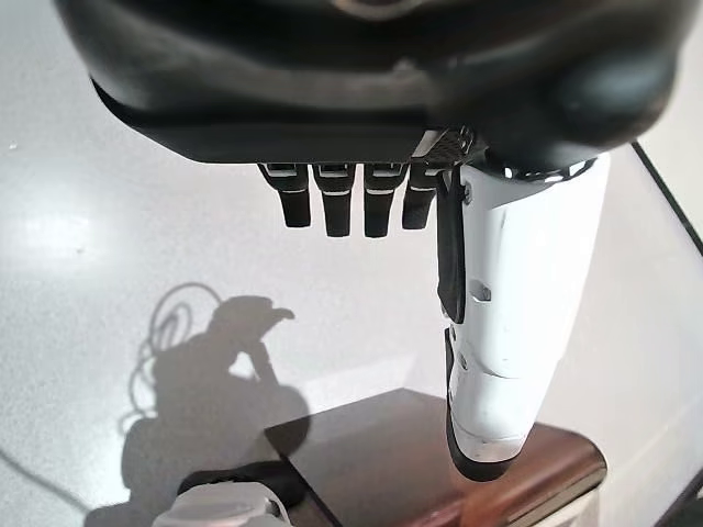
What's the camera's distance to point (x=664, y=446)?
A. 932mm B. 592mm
A. 932mm
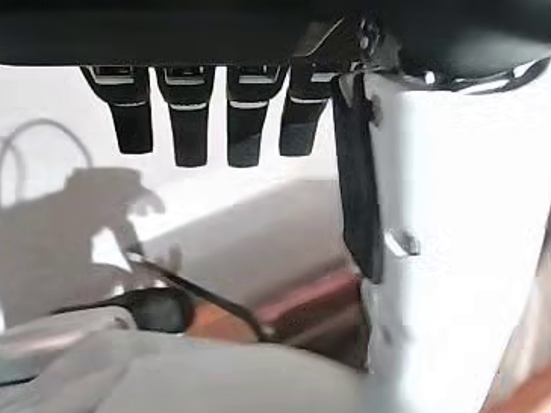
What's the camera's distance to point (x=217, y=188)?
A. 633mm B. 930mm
A. 633mm
